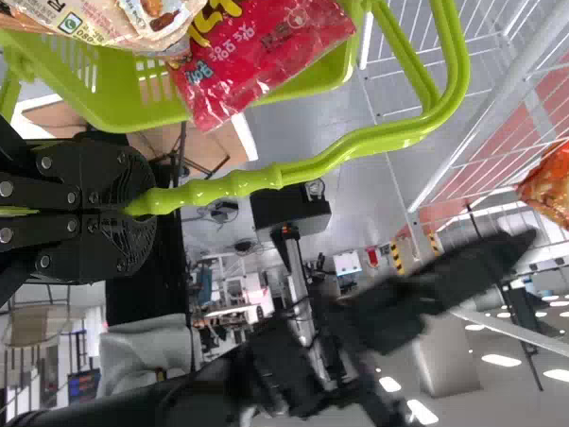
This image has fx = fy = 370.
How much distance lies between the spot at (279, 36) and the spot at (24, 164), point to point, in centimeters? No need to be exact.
Around 21 centimeters, point to point.
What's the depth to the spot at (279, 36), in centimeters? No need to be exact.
Around 28 centimeters.
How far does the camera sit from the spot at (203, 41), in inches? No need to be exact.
That's 11 inches.
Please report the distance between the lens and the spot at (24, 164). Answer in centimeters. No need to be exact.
Maybe 12 centimeters.
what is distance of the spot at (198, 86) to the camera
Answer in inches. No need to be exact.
Roughly 12 inches from the viewpoint.
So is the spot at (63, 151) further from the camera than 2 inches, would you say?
Yes
